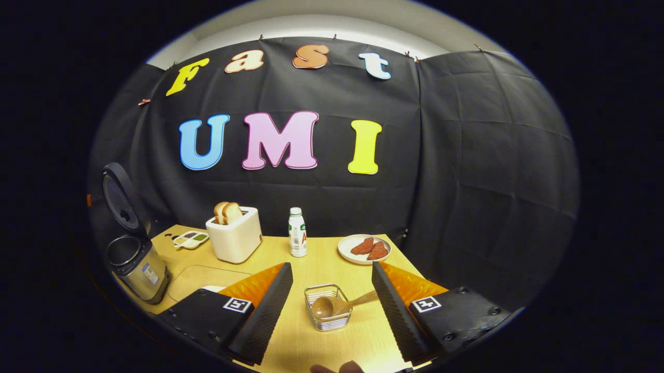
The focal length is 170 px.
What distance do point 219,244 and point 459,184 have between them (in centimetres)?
107.8

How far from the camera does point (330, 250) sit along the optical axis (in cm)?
62.4

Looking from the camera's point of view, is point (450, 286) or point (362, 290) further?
point (450, 286)

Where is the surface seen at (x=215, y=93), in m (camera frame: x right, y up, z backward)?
(-0.660, 0.623, -0.592)

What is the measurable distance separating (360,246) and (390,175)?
488 mm

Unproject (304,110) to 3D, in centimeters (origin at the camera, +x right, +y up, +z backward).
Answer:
(-14.2, 46.2, -73.7)

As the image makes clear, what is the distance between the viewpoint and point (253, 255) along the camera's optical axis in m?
0.541

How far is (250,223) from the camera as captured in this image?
562 millimetres

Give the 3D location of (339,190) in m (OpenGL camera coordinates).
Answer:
(0.033, 0.004, -0.849)

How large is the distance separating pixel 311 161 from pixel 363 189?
317 mm

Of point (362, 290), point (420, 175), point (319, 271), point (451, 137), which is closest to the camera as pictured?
point (362, 290)

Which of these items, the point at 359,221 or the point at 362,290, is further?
the point at 359,221

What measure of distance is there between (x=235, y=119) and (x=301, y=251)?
2.540 ft

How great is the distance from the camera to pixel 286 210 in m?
0.817

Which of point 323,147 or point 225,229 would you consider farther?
point 323,147

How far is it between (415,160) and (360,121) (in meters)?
0.423

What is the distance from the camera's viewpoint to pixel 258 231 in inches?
24.49

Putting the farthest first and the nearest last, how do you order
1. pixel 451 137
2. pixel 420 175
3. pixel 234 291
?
pixel 420 175
pixel 451 137
pixel 234 291

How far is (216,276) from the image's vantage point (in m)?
0.362

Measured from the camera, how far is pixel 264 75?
64.4 centimetres

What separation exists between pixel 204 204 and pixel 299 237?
608mm

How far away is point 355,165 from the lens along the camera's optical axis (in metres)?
0.841

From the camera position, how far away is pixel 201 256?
434mm
